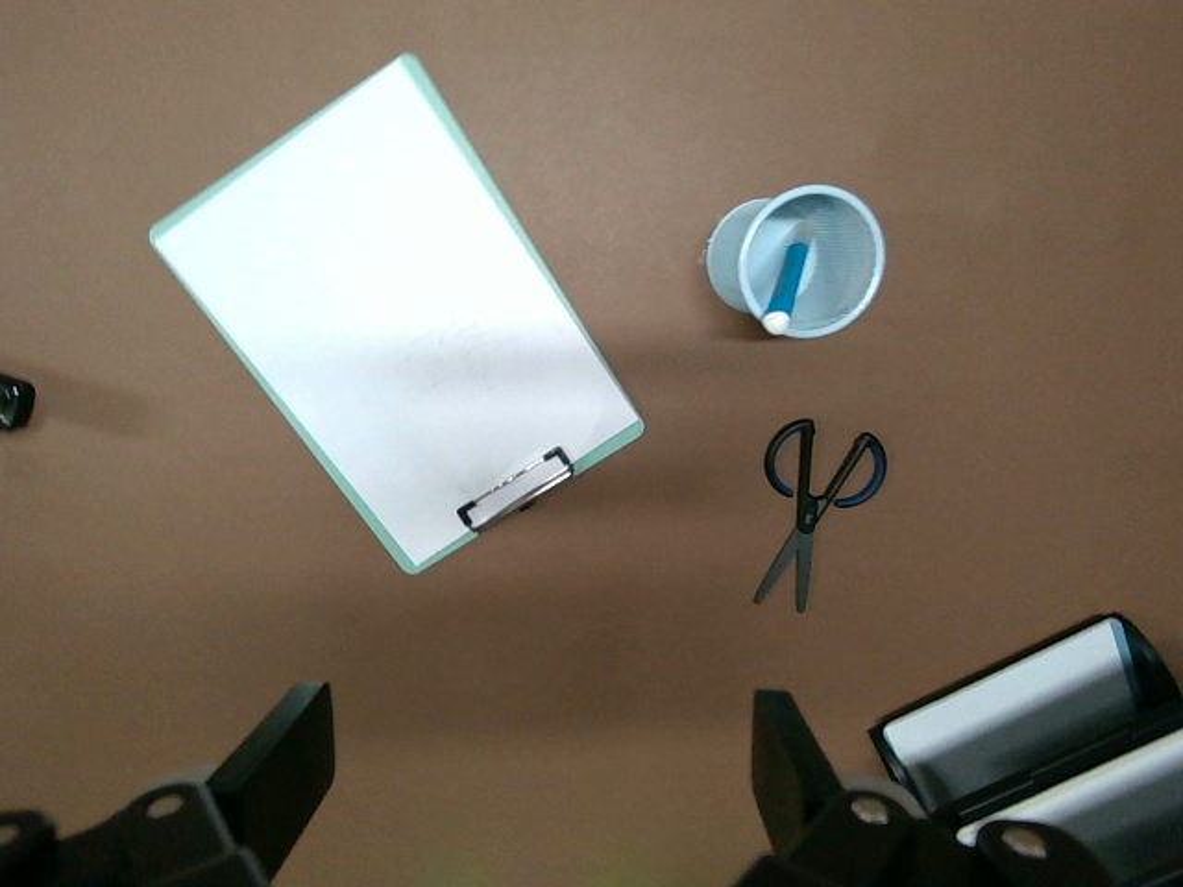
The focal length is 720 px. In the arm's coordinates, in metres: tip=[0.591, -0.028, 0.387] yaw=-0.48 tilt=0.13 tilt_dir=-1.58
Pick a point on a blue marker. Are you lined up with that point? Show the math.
Blue marker: at (793, 281)
Where the gripper would land: (546, 409)
Error right in the image: about 0.157 m
Error up in the image: about 0.092 m
Image right, in the arm's axes = (cos(yaw), sin(yaw)) = (cos(-0.48), sin(-0.48)) = (0.887, -0.462)
Image up, in the arm's axes = (-sin(yaw), cos(yaw)) = (0.462, 0.887)
Move = error right * image right + error up * image up = 0.157 * (0.887, -0.462) + 0.092 * (0.462, 0.887) = (0.182, 0.009) m
Target = tip + move = (0.591, -0.028) + (0.182, 0.009) = (0.773, -0.019) m
Length of the move = sqrt(0.182^2 + 0.009^2) = 0.182 m
Lined up (within 0.02 m)? 0.182 >= 0.02, so no
